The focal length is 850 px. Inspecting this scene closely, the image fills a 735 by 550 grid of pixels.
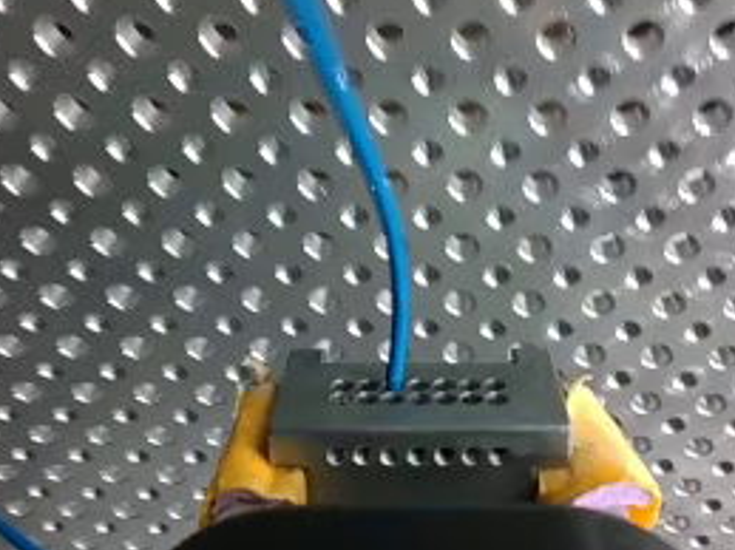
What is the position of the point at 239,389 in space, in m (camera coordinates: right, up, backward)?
(-0.041, -0.037, -0.278)

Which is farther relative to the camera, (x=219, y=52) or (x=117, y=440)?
(x=117, y=440)

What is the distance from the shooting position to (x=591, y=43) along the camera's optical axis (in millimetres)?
203

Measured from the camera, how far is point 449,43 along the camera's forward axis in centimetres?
20.5

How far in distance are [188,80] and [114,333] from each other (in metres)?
0.09

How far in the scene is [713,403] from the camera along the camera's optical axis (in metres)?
0.27

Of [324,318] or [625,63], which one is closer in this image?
[625,63]

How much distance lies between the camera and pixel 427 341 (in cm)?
26.0

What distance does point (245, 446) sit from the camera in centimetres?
12.8

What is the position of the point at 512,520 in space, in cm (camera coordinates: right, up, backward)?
(1.5, -2.5, -8.5)

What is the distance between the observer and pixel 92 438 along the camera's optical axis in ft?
0.98

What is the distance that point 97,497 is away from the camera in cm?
31.7

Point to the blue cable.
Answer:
(387, 214)

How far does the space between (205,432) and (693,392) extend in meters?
0.16

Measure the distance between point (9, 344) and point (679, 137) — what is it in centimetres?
21.0

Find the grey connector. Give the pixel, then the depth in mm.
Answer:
[421,415], 125 mm

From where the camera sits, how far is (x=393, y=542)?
0.08 meters

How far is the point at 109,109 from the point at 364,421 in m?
0.13
